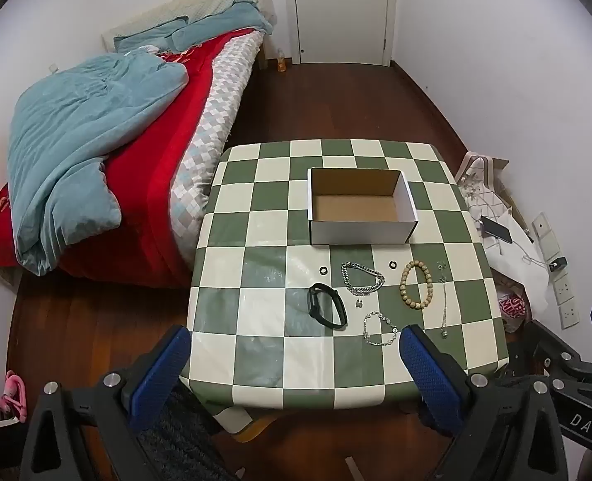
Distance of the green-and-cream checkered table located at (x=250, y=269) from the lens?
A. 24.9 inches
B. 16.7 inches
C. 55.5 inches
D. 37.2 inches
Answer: B
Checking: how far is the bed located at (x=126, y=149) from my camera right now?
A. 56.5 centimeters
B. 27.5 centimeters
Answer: A
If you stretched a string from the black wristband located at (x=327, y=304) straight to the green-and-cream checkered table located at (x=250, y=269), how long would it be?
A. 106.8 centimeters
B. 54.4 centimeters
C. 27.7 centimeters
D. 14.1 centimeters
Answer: D
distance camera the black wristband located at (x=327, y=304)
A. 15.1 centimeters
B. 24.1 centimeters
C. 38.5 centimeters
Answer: C
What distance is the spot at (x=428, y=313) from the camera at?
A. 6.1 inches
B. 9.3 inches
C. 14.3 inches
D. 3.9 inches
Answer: C
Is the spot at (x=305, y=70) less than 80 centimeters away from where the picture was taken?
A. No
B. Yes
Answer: A
